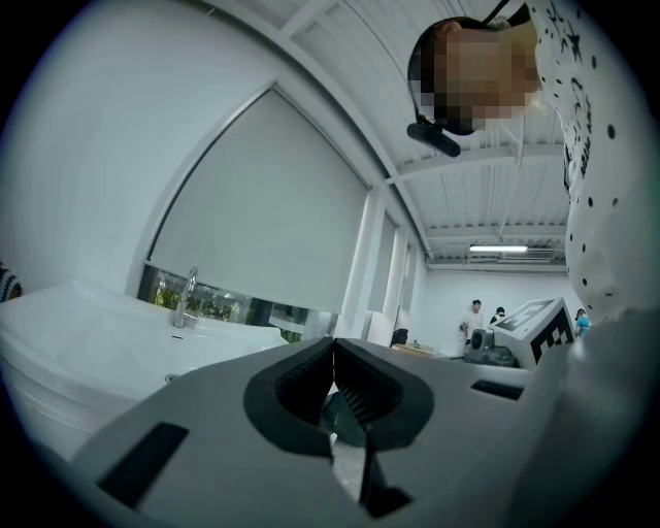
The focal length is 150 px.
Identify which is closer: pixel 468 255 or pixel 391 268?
pixel 391 268

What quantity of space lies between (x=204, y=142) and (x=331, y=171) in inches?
42.67

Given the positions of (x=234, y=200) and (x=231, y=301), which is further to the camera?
(x=231, y=301)

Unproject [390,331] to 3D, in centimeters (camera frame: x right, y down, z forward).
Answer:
(89.4, 106.0, 217.7)

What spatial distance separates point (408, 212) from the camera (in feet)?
8.455

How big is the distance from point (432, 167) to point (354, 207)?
3.539 feet

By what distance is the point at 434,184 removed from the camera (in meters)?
1.892

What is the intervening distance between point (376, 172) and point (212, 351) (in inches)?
83.22

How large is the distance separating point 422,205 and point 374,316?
2033 millimetres

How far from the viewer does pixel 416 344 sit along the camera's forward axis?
2.382 meters

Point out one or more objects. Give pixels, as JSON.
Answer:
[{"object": "sink", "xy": [93, 330]}]

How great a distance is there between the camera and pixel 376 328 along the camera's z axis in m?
2.277

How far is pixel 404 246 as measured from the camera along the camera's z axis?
247.7 cm

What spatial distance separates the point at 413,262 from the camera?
3.094 metres

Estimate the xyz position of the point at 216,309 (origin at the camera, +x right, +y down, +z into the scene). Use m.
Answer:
(-0.784, 0.327, 0.897)

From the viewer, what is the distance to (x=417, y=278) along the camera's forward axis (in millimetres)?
3143

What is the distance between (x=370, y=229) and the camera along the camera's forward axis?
1697 mm

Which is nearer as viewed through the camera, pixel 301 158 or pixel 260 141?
pixel 260 141
